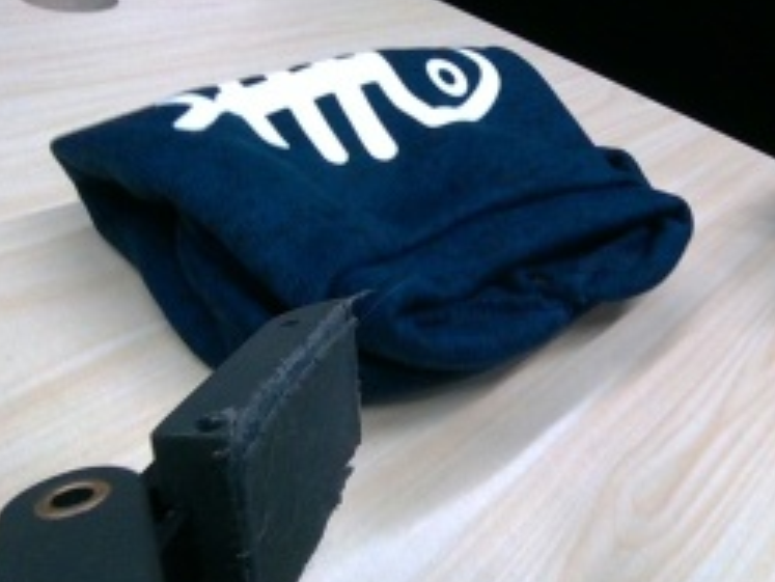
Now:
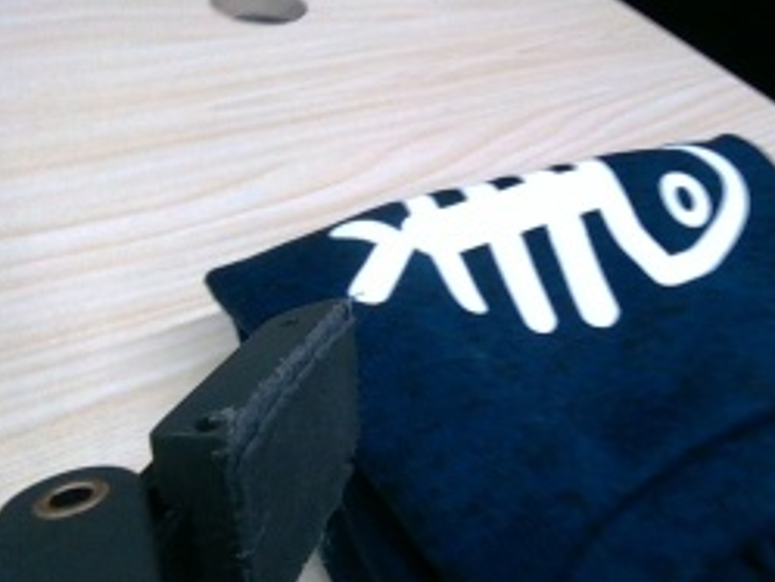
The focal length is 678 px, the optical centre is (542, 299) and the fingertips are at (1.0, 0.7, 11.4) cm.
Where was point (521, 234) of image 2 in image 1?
[314, 100]
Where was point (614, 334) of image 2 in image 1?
[396, 163]
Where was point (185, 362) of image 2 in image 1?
[44, 236]
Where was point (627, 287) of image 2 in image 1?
[401, 130]
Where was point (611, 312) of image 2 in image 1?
[392, 149]
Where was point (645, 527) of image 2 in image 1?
[422, 261]
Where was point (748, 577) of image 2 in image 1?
[502, 290]
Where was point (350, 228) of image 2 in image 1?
[171, 99]
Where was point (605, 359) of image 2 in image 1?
[389, 179]
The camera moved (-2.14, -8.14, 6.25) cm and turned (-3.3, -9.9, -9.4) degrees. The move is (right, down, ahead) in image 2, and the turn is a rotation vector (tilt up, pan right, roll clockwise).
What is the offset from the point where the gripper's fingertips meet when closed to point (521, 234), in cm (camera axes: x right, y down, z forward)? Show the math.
In image 1: (314, 100)
Lens distortion: small
With the camera's turn undone = (314, 100) rotated by (3.3, 9.9, 9.4) degrees = (472, 41)
Disparity in y = 41 - 234 = -193 px
Pixels from centre = 41 - 299 = -258 px
Depth = (focal length * move down - pixels from centre * move ahead) / disparity = (678 * (-8.14) - (-258) * 6.25) / (-193) = (-5518.92 - (-1612.5)) / (-193) = -3906.42 / (-193) = 20.2 cm
Right of the camera = (x - centre x) * depth / focal length = (521 - 542) * 20.2 / 678 = -0.6 cm
Down from the camera = (y - centre y) * depth / focal length = (234 - 299) * 20.2 / 678 = -1.9 cm
From the fingertips = (right, down, depth) - fingertips = (-0.6, -1.9, 20.2) - (1.0, 0.7, 11.4) = (-1.6, -2.6, 8.8) cm
Between the fingers? no
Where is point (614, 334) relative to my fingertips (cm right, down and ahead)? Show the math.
In image 1: (396, 163)
Lens distortion: small
With the camera's turn undone = (396, 163) rotated by (3.3, 9.9, 9.4) degrees = (541, 112)
Disparity in y = 112 - 334 = -222 px
Pixels from centre = 112 - 299 = -187 px
Depth = (focal length * move down - pixels from centre * move ahead) / disparity = (678 * (-8.14) - (-187) * 6.25) / (-222) = (-5518.92 - (-1168.75)) / (-222) = -4350.17 / (-222) = 19.6 cm
Right of the camera = (x - centre x) * depth / focal length = (614 - 542) * 19.6 / 678 = 2.1 cm
Down from the camera = (y - centre y) * depth / focal length = (334 - 299) * 19.6 / 678 = 1.0 cm
From the fingertips = (right, down, depth) - fingertips = (2.1, 1.0, 19.6) - (1.0, 0.7, 11.4) = (1.1, 0.3, 8.2) cm
Between the fingers? no
